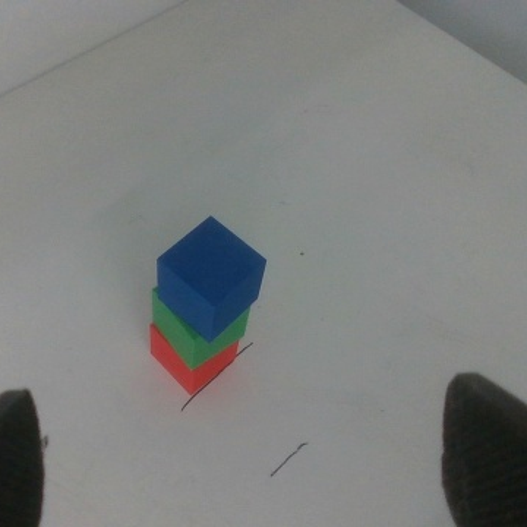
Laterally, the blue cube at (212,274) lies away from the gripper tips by 0.011 m to the left.
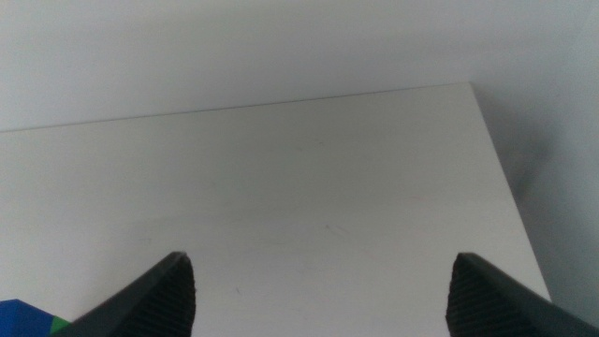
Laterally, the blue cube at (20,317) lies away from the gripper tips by 0.248 m to the left.
